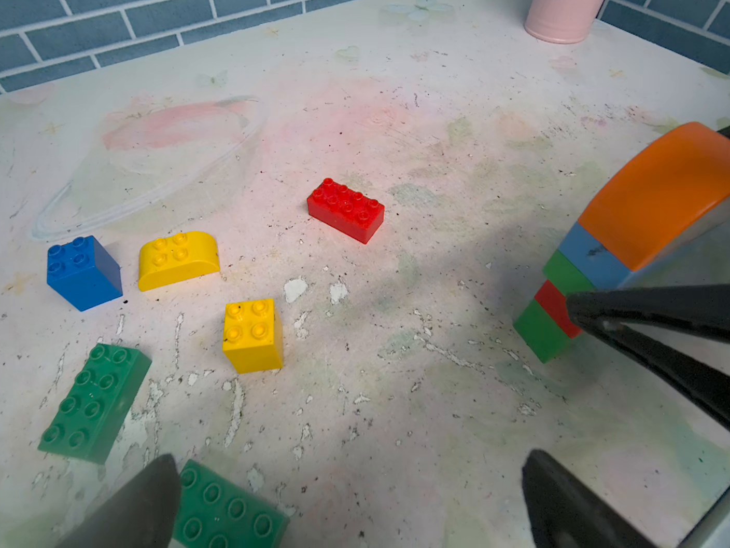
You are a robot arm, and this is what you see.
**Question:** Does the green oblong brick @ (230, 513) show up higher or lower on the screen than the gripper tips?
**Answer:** In the photo, the green oblong brick @ (230, 513) appears lower than the gripper tips.

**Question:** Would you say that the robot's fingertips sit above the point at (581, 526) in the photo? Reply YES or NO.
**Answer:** YES.

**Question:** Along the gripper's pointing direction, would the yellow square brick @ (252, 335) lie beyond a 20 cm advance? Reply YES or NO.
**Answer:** NO

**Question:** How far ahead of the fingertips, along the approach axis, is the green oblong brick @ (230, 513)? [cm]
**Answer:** 4.5 cm in the pointing direction.

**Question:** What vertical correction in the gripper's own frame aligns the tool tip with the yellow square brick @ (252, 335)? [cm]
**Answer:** Shift 5.2 cm down.

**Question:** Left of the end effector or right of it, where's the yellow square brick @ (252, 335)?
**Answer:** The yellow square brick @ (252, 335)? left.

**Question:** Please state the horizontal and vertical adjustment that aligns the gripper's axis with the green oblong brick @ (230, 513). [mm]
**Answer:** It's 62 mm to the left and 105 mm down in the gripper's frame.

